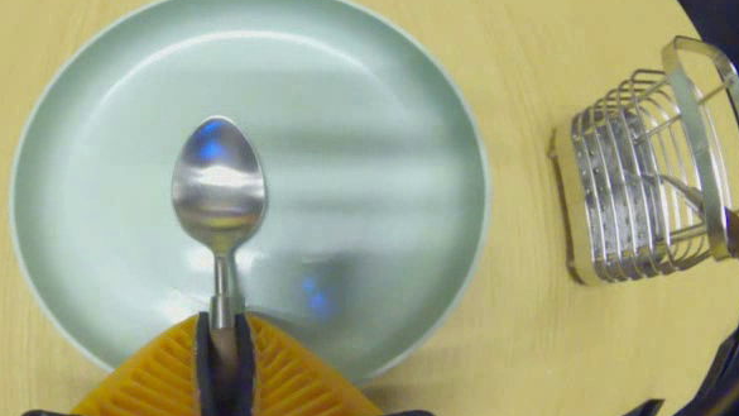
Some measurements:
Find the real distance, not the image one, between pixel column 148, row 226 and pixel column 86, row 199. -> 3.3 centimeters
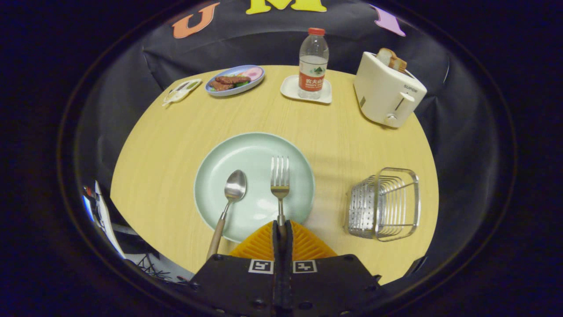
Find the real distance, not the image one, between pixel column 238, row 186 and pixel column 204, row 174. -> 7.0 centimeters
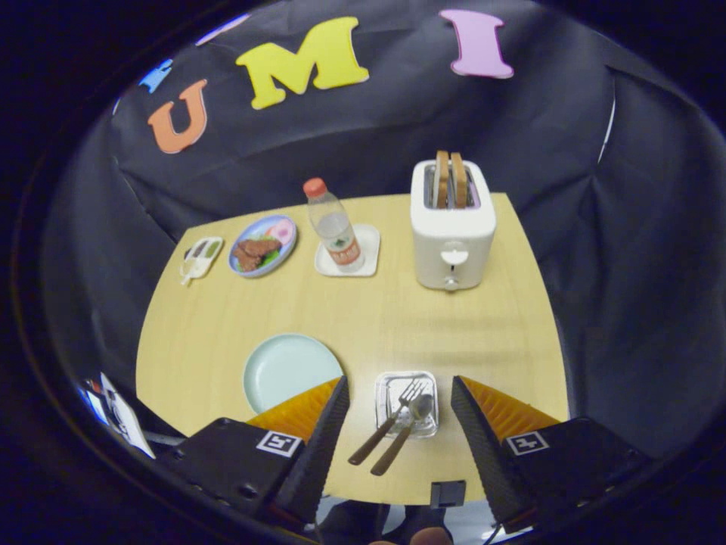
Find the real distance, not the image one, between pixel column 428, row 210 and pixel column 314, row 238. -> 33.4 centimeters
